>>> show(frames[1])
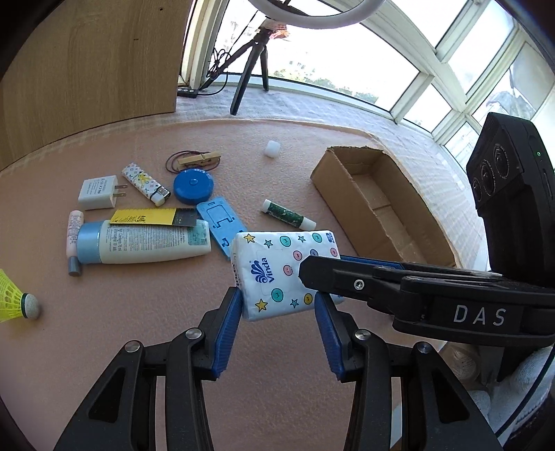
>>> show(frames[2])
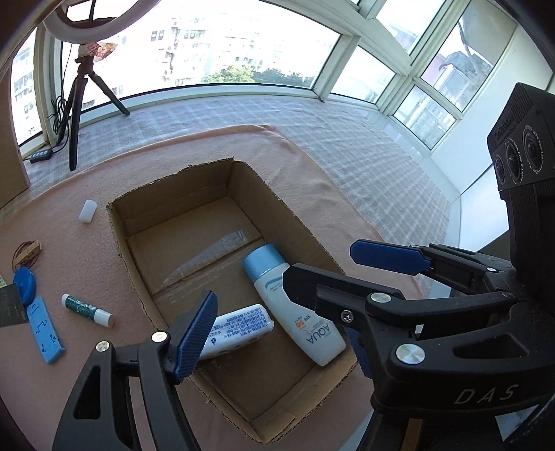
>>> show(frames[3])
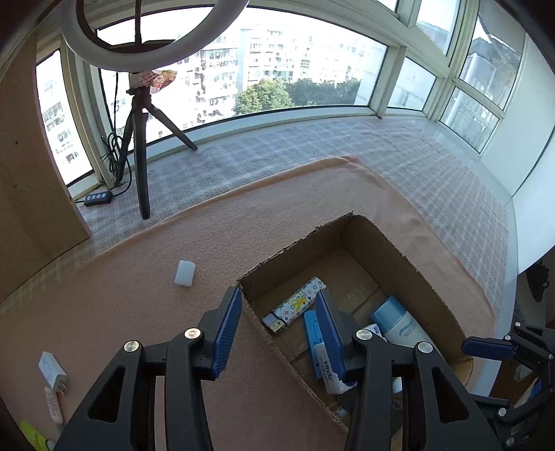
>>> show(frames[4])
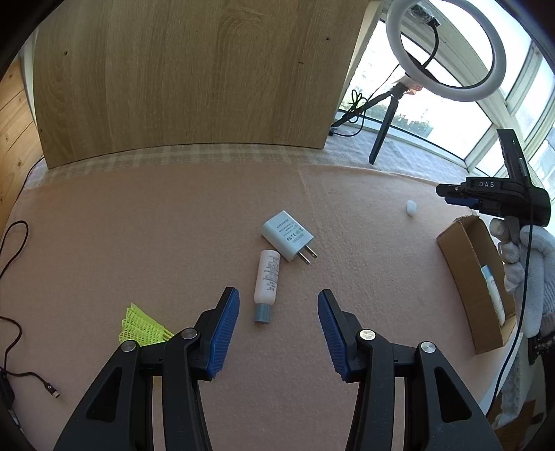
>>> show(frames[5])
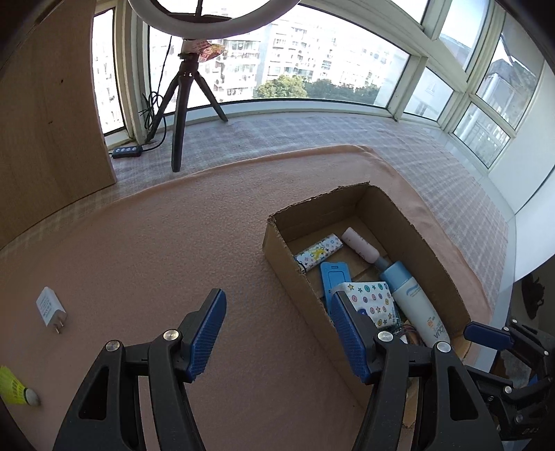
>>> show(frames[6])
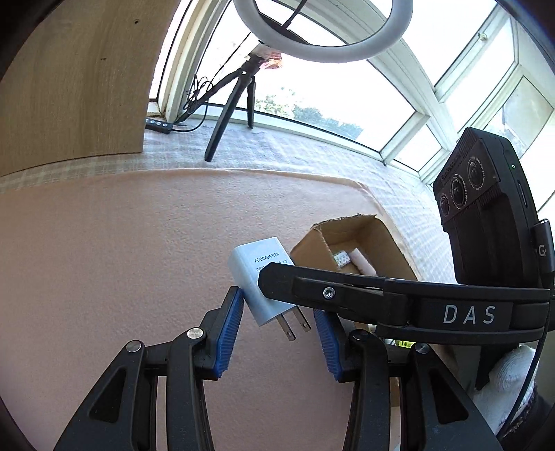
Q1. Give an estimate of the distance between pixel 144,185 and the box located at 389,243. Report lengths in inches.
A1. Roughly 15.1 in

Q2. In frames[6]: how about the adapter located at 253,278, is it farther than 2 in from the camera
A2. Yes

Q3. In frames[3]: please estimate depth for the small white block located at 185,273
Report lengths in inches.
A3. Roughly 9.1 in

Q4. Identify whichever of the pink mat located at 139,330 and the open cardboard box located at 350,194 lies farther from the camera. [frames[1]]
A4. The open cardboard box

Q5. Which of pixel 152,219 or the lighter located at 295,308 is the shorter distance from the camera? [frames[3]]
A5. The lighter located at 295,308

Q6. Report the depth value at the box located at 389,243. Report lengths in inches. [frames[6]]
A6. Roughly 12.7 in

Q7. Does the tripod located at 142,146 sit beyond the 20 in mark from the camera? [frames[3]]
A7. No

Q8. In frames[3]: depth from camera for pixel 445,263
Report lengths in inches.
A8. Roughly 11.8 in

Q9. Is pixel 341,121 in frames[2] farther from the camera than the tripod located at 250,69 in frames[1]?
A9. Yes

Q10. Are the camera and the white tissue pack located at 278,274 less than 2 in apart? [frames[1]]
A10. No

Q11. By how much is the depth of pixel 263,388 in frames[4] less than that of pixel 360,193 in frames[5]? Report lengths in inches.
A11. 4.6 in

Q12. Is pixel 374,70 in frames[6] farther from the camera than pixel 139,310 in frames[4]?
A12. Yes

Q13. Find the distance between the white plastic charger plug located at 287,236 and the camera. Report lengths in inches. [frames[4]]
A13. Roughly 8.8 in

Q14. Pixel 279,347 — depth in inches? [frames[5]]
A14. Roughly 7.7 in

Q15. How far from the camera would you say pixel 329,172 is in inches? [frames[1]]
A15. Roughly 11.2 in

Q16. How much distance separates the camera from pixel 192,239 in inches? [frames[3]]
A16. Roughly 10.7 in

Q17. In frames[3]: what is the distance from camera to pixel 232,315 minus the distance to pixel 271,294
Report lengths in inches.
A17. Roughly -5.4 in

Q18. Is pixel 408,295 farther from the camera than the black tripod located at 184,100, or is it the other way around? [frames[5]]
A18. The black tripod located at 184,100

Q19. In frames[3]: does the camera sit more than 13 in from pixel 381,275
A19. No

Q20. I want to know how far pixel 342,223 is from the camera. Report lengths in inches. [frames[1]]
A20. Roughly 11.5 in

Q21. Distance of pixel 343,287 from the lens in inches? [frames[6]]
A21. Roughly 2.9 in

